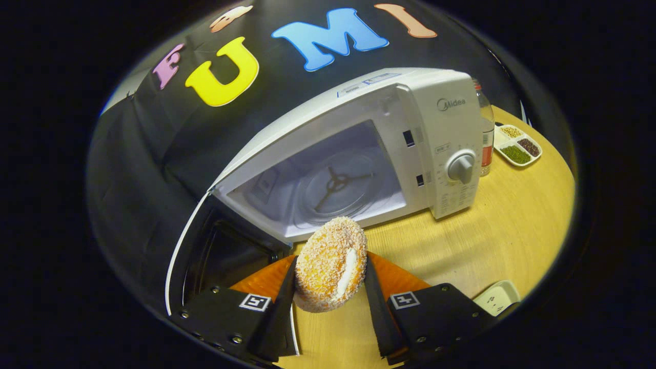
### The spot at (343,65) from the white microwave oven at (435,133), distance? (Unit: meters)
0.450 metres or so.

### What's the distance from my viewpoint to the crumb-coated round pastry at (330,269)? (Unit: meters)
The camera is 0.110 metres from the crumb-coated round pastry at (330,269).

### Assess if the white microwave oven at (435,133) is at a larger distance from the camera than the spot at (307,187). True or false?
False.

### How far from the spot at (211,130) is the crumb-coated round pastry at (330,269)? (Unit: meters)
Around 0.705 metres, point to point.

### Could you estimate how far the spot at (211,130) is from the camera? (Unit: meters)
It's about 0.501 metres away.

### The spot at (343,65) — depth? (Unit: meters)
0.370 metres, roughly.

